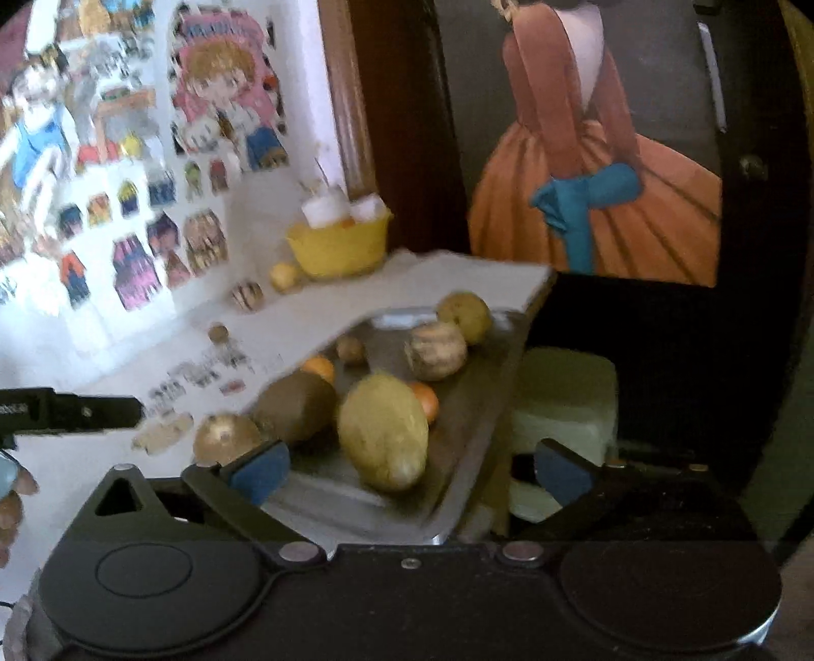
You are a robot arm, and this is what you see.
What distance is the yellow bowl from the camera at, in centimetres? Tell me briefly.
The depth of the yellow bowl is 61.2 cm.
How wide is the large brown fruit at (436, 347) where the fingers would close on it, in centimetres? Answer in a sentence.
The large brown fruit at (436, 347) has a width of 4.9 cm.
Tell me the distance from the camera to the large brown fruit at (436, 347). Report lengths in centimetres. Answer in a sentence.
Measured from the camera, the large brown fruit at (436, 347) is 29.5 cm away.
